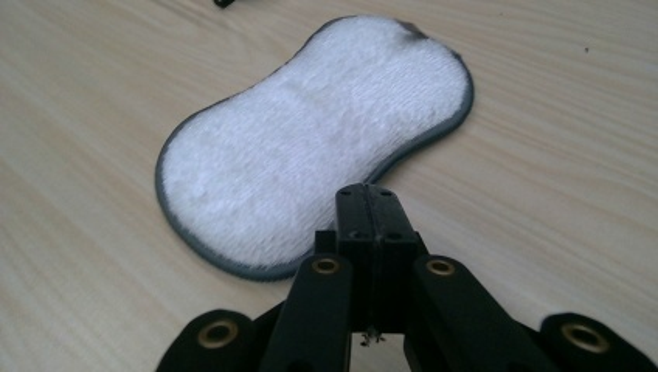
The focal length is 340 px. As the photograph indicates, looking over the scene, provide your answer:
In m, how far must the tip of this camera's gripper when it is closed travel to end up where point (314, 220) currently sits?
0.032

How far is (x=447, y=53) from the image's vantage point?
0.605ft

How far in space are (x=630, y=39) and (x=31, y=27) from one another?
386mm

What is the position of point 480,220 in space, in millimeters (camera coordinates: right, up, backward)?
(68, -16, -151)

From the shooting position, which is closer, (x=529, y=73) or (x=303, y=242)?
(x=303, y=242)

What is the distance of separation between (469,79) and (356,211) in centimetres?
12.9

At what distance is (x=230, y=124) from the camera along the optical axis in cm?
16.4

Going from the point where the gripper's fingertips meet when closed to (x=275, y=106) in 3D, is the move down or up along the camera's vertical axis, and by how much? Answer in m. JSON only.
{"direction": "up", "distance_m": 0.046}

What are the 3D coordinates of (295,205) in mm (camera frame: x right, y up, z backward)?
(-14, -8, -142)

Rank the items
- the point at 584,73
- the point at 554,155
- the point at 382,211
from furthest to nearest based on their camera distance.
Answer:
the point at 584,73, the point at 554,155, the point at 382,211

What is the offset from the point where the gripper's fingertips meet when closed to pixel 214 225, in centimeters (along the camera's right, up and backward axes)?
(-5.6, -1.0, -2.9)

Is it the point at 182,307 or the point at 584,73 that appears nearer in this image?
the point at 182,307

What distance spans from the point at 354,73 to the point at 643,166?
14.6 cm

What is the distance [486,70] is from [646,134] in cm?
8.4

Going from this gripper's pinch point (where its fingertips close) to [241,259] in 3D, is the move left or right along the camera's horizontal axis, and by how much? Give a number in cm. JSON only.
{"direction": "left", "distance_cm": 4.4}

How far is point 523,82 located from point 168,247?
0.204m

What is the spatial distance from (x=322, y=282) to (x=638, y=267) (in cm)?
14.9

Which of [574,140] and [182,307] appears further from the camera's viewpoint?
[574,140]

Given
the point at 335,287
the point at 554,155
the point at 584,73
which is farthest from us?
the point at 584,73

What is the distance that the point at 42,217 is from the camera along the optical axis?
0.530 feet

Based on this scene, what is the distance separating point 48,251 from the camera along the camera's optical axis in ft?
0.502

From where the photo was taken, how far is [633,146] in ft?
0.542

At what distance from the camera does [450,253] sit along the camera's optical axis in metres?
0.145

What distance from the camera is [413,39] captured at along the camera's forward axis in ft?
0.617

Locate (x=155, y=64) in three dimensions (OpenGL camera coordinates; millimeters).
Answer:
(-108, 76, -209)

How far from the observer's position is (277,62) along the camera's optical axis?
20.4cm

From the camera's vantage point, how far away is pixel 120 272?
147 millimetres
